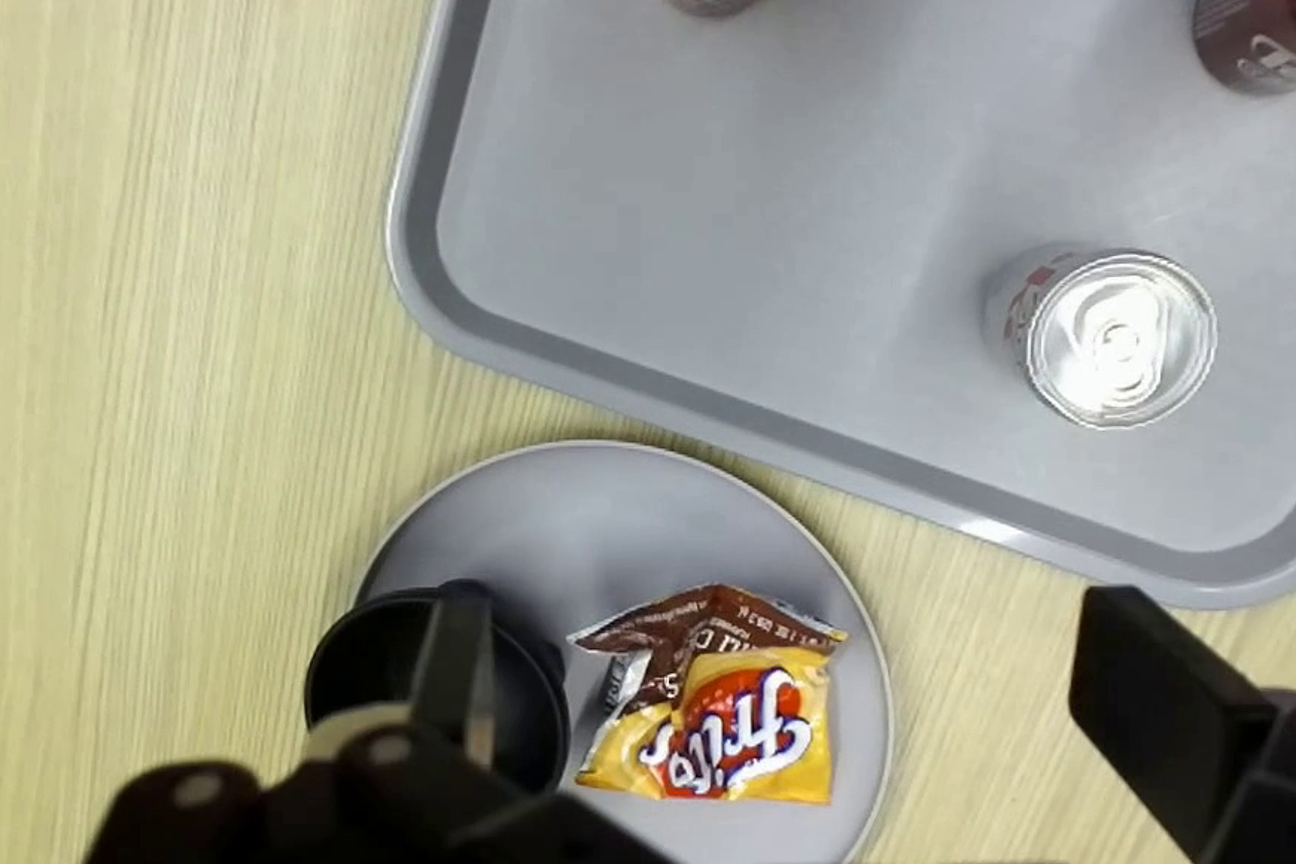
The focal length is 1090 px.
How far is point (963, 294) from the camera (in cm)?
44.1
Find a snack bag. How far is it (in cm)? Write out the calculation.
Position in the image: (711, 732)
Opposite edges: (608, 689), (827, 695)
Size in pixels = sqrt((827 - 608)**2 + (695 - 689)**2) = 219 px
True size ~ 10.1 cm
Depth = focal length * true size / size in pixels = 1090 * 10.1 / 219 = 50.3 cm
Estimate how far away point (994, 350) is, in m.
0.443
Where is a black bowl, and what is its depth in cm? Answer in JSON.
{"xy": [361, 672], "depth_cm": 50.8}
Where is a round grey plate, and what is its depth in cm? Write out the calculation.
Position in the image: (592, 523)
Opposite edges: (477, 466), (869, 830)
Size in pixels = sqrt((869 - 477)**2 + (830 - 466)**2) = 535 px
True size ~ 24.7 cm
Depth = focal length * true size / size in pixels = 1090 * 24.7 / 535 = 50.3 cm
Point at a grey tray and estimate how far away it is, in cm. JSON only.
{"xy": [718, 203], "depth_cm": 45.2}
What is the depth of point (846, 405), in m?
0.463
